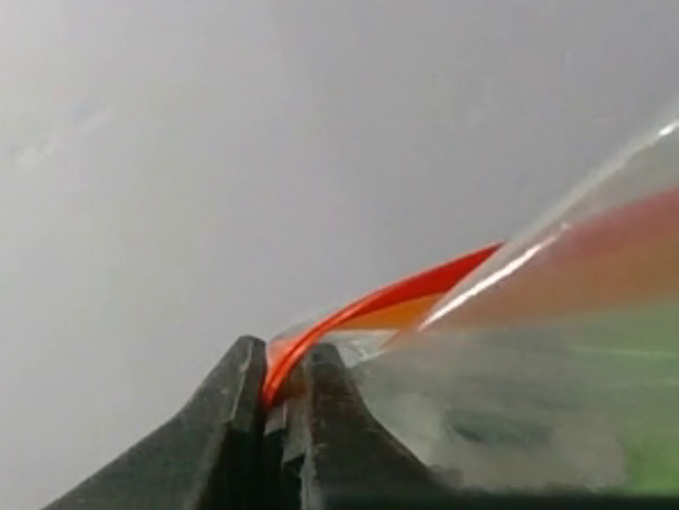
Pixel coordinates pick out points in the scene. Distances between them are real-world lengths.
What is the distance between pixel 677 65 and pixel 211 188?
13.54 inches

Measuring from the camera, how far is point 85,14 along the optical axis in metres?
0.74

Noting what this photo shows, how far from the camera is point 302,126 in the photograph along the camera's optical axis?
2.385 ft

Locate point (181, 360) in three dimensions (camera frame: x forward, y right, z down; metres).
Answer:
(0.779, -0.124, 0.082)

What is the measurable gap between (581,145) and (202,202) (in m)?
0.28

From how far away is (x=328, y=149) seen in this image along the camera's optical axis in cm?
72.6

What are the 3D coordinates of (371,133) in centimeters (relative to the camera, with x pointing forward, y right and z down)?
(71.7, 2.3, -8.8)

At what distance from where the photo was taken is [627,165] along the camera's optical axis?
0.66m

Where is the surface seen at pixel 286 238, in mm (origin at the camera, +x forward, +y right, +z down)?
(744, -40, -12)

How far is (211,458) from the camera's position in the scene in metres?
0.10

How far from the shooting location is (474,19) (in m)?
0.69

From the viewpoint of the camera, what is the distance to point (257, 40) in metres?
0.72

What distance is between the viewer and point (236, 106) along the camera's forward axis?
734 mm

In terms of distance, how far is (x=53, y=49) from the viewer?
2.479 ft
